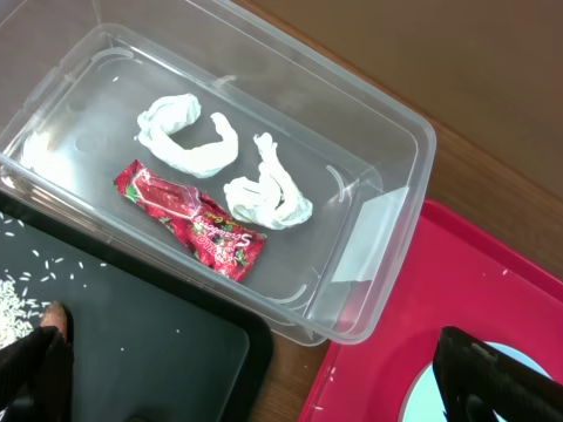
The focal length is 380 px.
1. Tell me the sideways distance I'd have to cover to line up with the red wrapper at (x=224, y=245).
[A] 2 centimetres left
[B] 2 centimetres right
[A]
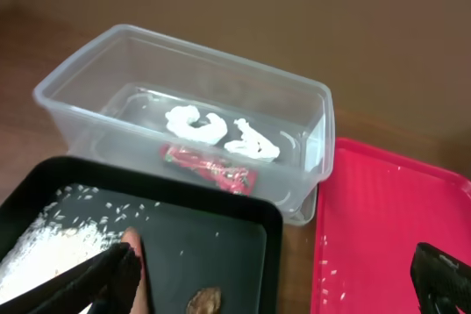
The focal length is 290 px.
2. Tell me the sideways distance I'd have to cover to line up with the black tray at (x=219, y=225).
[A] 7 centimetres right
[B] 7 centimetres left
[B]
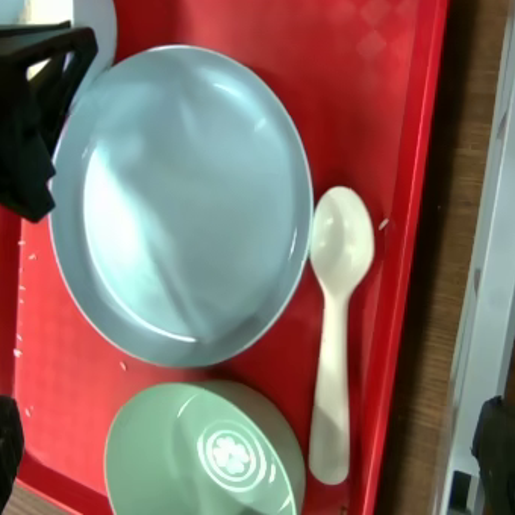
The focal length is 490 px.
3. Tell me the sideways distance I'd have to cover to line up with the red tray at (x=335, y=31).
[A] 4 centimetres left
[B] 4 centimetres right
[B]
